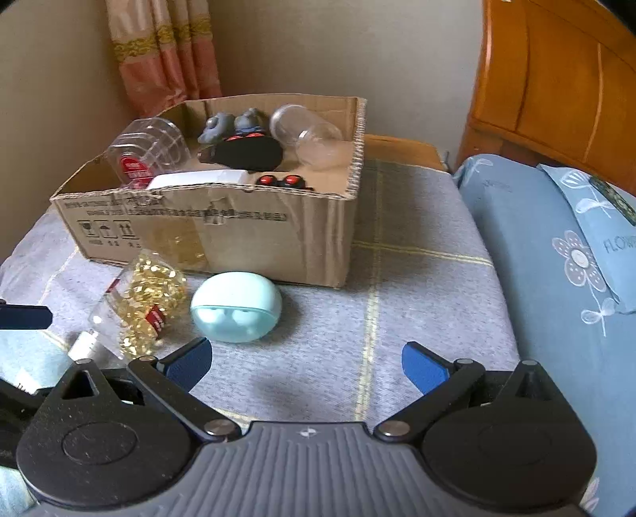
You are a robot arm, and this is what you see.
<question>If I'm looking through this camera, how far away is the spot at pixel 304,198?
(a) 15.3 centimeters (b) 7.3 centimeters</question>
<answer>a</answer>
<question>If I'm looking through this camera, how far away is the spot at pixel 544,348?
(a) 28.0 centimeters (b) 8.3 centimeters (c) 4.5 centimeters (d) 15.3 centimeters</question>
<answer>a</answer>
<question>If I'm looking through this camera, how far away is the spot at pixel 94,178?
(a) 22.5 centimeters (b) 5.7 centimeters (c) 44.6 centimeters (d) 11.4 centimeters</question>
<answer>a</answer>
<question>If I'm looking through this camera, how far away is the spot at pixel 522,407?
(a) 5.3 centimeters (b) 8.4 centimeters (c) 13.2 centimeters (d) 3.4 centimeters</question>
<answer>a</answer>
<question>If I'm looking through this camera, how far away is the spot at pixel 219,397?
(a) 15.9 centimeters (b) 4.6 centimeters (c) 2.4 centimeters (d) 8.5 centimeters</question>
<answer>a</answer>
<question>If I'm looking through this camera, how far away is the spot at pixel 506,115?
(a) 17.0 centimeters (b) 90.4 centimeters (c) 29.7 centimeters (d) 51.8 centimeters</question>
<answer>d</answer>
